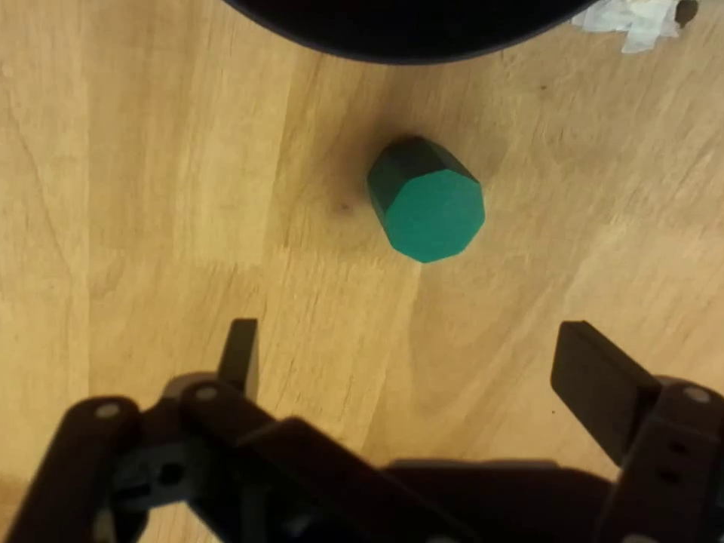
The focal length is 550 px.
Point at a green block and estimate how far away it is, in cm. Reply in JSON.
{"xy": [424, 189], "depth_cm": 20.2}
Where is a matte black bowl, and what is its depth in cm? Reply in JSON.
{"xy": [377, 31], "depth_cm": 16.1}
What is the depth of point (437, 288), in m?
0.269
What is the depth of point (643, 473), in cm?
8.5
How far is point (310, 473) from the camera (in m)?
0.085
